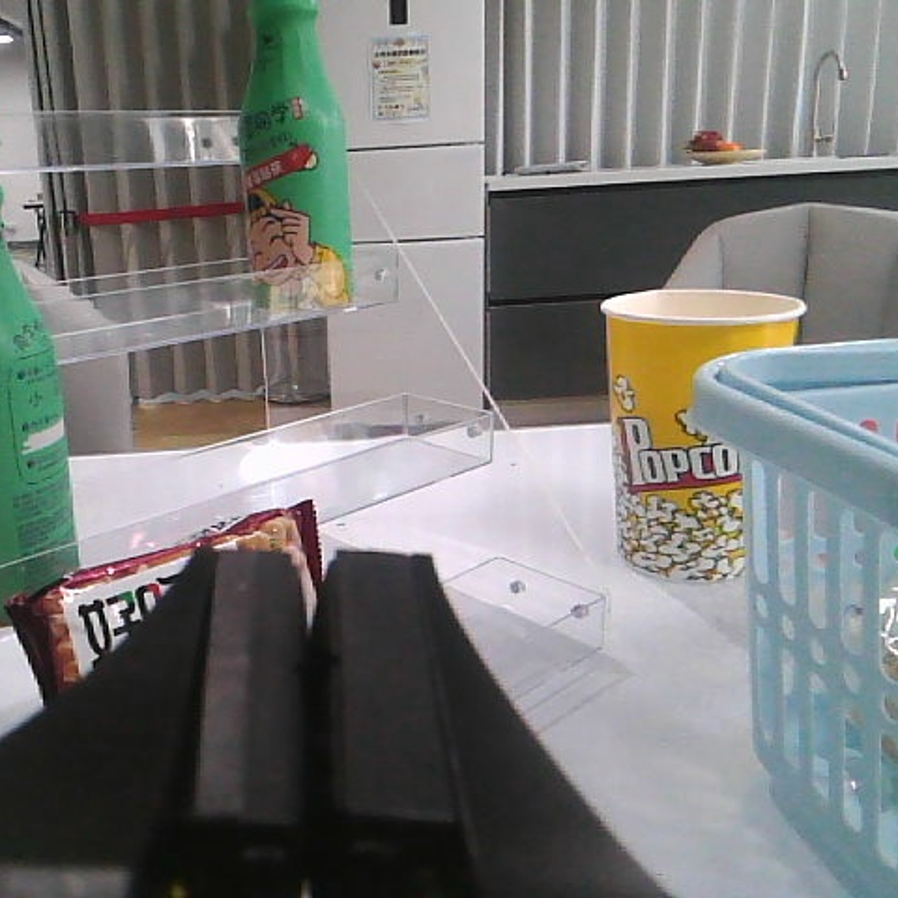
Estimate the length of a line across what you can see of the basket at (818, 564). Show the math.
Actual size ~ 20.3 cm
Edge pixels: (799, 347), (799, 833)
Apparent size = 833 - 347 = 486 px
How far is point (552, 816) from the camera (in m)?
0.068
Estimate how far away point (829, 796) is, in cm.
35.5
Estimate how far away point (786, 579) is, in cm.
36.1
